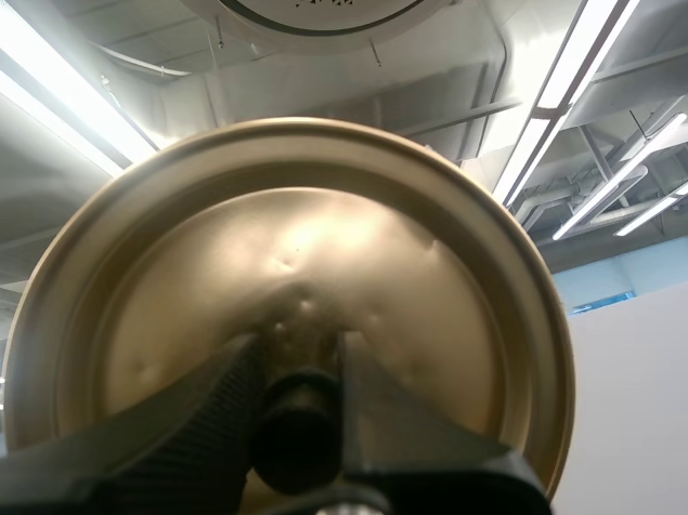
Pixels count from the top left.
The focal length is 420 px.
Next: the gold lid at x=290, y=279 or the surface at x=563, y=157, which is closer to the camera?
The gold lid at x=290, y=279

Kindly provide the distance between the surface at x=189, y=273 and the gold lid at x=290, y=279.
3.2 centimetres

Calculate the distance from the surface at x=219, y=55 to the surface at x=563, y=157.
293.6 centimetres

Between the surface at x=463, y=50 and the surface at x=189, y=273, which is at greater depth?
The surface at x=463, y=50

Quick one: depth of the surface at x=440, y=365?
13.9 centimetres

If you measured straight from the surface at x=438, y=111 to the surface at x=265, y=206 with a ruler, what would you get?
248.0 centimetres

